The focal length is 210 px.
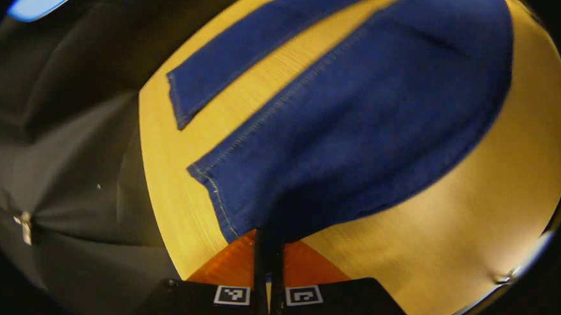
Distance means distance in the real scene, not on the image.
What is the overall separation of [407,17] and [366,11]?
58 mm

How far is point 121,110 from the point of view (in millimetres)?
386

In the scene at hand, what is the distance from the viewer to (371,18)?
0.172 meters

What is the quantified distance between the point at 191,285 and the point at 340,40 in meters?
0.255

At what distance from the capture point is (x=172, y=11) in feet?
0.918

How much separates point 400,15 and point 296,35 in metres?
0.142

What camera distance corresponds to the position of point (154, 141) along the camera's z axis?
282mm

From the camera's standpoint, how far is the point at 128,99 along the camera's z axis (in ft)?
1.285

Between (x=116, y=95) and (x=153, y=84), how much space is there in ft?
0.388

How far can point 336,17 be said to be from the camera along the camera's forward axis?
0.201 metres

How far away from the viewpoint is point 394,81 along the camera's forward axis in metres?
0.146

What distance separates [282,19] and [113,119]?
0.458 meters

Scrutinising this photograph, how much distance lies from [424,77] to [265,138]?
0.532 ft

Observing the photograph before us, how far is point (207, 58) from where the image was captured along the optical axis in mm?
277

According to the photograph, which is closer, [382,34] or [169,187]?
[382,34]

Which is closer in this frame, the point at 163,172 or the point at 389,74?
the point at 389,74

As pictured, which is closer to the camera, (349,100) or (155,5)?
(349,100)

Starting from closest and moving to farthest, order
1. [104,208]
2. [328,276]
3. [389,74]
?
[328,276], [389,74], [104,208]

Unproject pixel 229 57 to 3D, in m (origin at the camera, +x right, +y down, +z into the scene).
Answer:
(-0.073, -0.163, 0.256)

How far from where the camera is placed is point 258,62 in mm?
230

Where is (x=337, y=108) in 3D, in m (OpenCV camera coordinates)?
(0.048, -0.045, 0.162)

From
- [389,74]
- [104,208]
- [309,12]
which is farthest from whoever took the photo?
[104,208]

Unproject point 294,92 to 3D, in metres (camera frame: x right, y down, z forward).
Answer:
(0.014, -0.071, 0.186)
